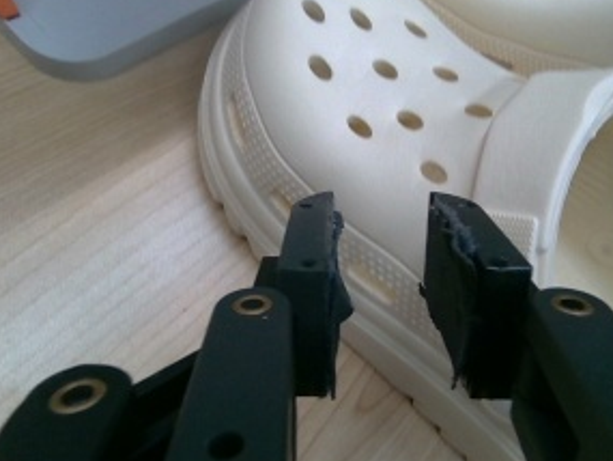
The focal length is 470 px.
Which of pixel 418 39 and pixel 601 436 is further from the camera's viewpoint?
pixel 418 39

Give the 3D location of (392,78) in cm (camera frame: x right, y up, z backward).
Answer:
(2.9, 5.1, -15.5)

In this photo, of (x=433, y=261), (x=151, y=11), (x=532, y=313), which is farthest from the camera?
(x=151, y=11)

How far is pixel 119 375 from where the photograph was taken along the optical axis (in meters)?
0.064

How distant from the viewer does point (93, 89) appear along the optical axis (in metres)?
0.196

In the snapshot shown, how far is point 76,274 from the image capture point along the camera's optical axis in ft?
0.554

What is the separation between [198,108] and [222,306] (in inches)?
5.14

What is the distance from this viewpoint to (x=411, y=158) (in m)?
0.141

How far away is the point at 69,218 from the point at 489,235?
0.150 meters

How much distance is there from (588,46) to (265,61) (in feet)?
0.542

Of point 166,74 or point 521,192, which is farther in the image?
point 166,74

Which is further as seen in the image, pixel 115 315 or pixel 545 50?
pixel 545 50

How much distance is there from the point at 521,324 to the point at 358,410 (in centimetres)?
11.4

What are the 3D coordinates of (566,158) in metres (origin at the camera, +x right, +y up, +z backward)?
(0.066, 0.018, -0.114)

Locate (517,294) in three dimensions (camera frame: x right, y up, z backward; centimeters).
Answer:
(3.5, -1.1, -7.6)

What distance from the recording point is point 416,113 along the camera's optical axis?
0.481 feet

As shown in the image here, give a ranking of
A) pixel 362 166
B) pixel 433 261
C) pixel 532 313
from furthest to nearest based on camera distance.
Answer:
pixel 362 166 > pixel 433 261 > pixel 532 313

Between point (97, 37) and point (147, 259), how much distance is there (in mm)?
95

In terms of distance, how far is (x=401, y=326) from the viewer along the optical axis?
155mm

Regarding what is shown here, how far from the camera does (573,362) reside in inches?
2.34

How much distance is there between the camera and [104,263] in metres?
0.173

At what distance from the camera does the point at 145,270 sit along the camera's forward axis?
0.576ft

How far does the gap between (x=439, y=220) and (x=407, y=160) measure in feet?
0.160
